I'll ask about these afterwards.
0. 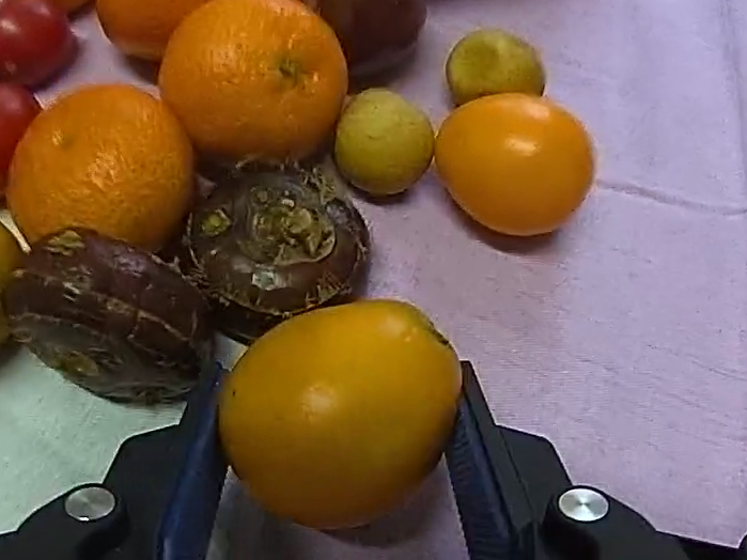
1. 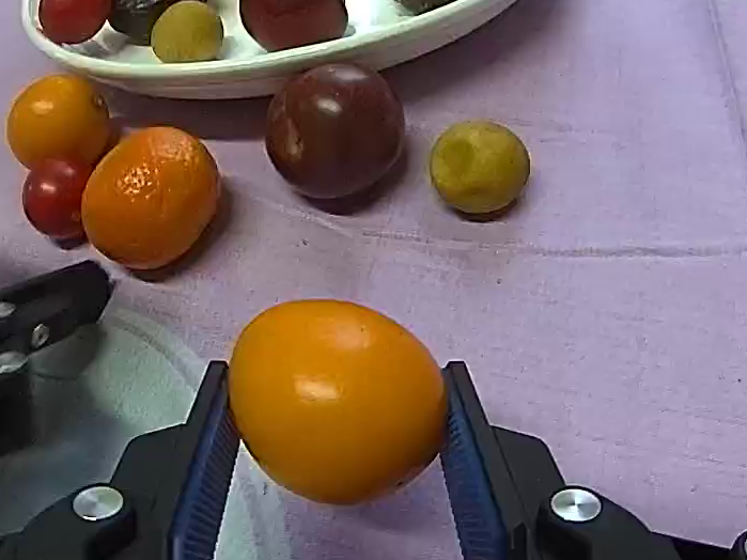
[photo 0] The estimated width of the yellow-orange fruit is 1.6 inches.
